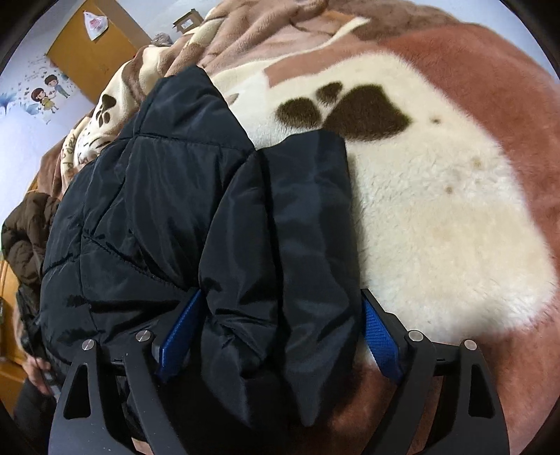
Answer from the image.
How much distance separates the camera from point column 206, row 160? About 10.5 centimetres
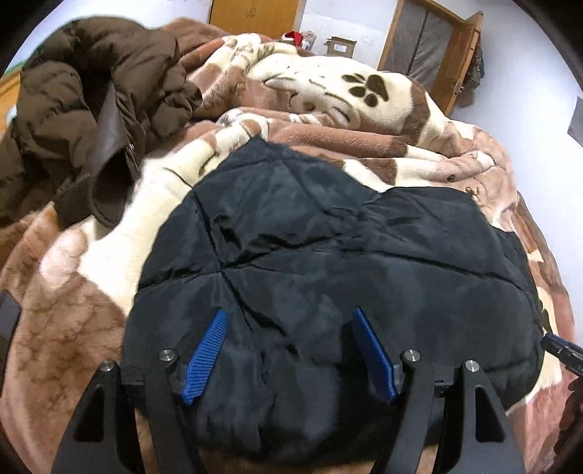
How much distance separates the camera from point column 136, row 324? About 10.7 centimetres
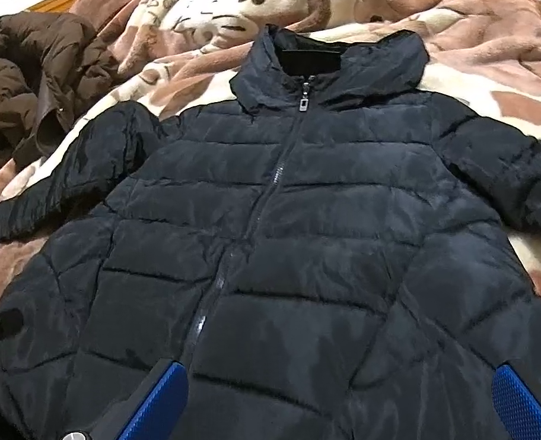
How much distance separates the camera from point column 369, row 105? About 45.3 centimetres
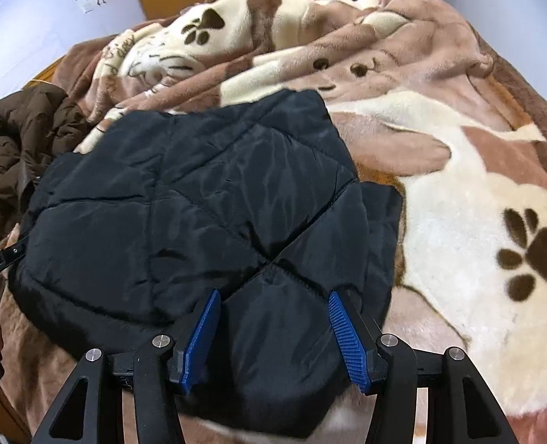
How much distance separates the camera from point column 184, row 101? About 44.8 centimetres
